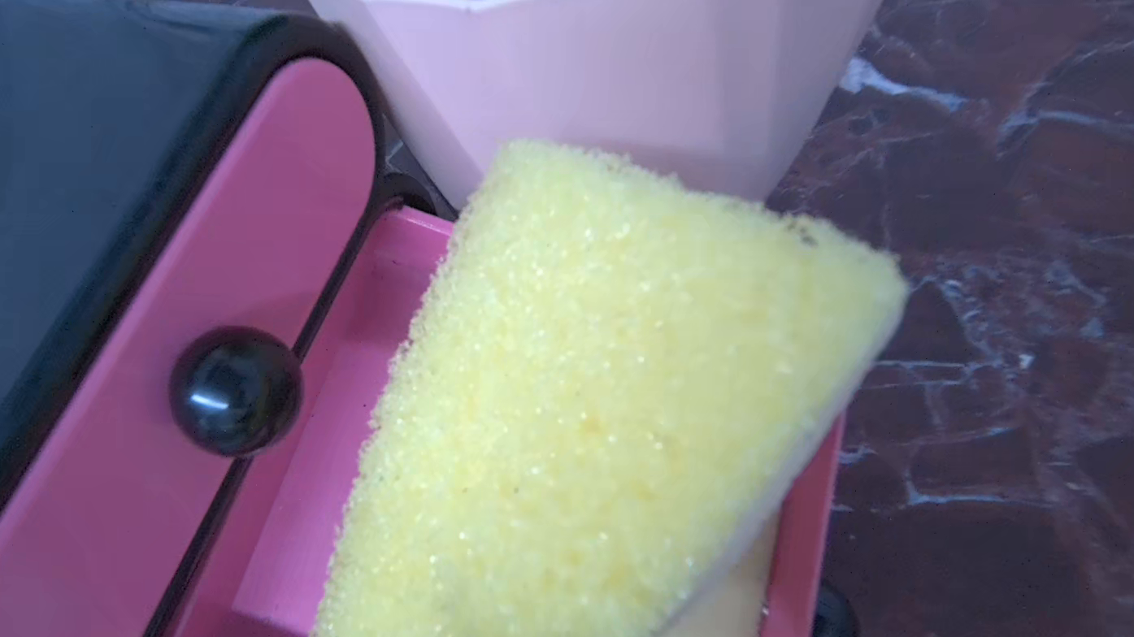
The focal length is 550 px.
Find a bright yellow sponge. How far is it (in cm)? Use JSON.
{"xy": [650, 331], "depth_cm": 8.0}
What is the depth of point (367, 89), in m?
0.163
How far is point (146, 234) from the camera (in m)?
0.120
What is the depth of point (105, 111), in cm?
13.6
